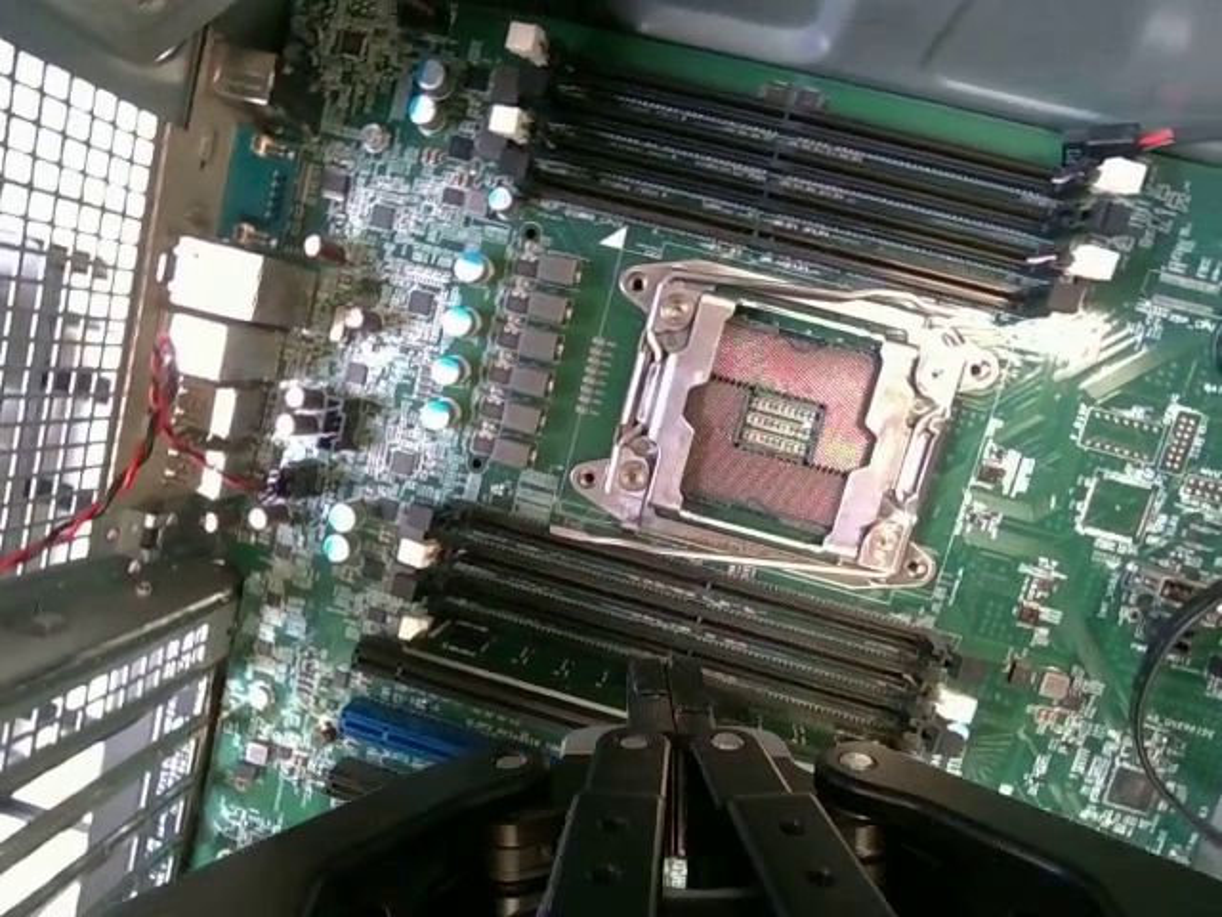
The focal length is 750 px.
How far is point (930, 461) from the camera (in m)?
0.20
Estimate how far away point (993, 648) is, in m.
0.20
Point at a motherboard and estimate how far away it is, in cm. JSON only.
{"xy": [1070, 575], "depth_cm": 20.0}
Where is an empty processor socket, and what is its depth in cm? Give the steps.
Location: (793, 409)
Opposite edges: (633, 378), (934, 456)
Apparent size = sqrt((934 - 633)^2 + (456 - 378)^2) = 311 px
True size: about 8.2 cm
Distance = focal length * true size / apparent size = 750 * 8.2 / 311 = 19.8 cm
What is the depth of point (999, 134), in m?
0.19
